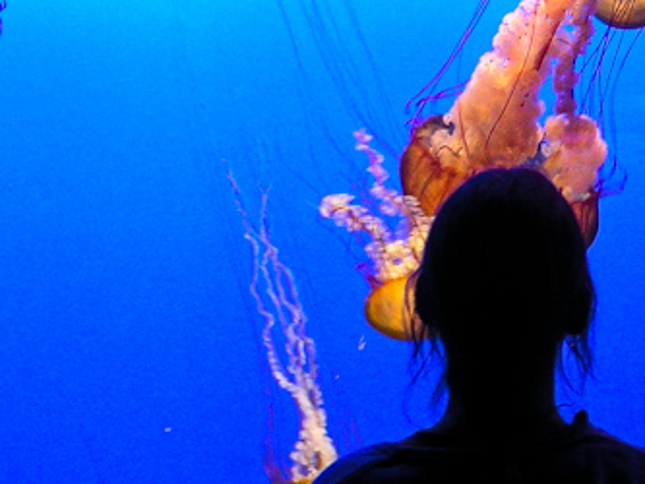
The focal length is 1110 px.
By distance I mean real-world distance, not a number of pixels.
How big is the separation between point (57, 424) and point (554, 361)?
333cm

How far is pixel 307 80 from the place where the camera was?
12.8ft

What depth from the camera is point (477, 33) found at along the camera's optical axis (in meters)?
3.75

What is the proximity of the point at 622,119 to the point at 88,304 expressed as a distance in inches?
76.2

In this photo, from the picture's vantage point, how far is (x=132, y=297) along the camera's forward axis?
397 centimetres

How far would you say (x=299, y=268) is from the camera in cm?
390

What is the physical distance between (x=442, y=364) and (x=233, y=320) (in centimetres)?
295

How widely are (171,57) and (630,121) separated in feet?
5.22

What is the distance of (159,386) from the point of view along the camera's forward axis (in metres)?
4.02

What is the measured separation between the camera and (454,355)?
1.00 metres

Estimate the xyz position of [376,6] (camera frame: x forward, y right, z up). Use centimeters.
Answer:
(388, 19, 83)

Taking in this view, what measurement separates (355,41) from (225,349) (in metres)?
1.16

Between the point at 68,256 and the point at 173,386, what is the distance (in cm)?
57

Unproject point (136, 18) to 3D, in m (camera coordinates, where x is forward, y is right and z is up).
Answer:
(3.91, -0.62, 0.77)

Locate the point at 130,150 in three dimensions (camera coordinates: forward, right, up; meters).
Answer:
(4.02, -0.65, 0.33)

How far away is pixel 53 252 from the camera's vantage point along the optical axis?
4.01 metres

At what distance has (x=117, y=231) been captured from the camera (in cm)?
396

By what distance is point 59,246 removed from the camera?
4000 mm
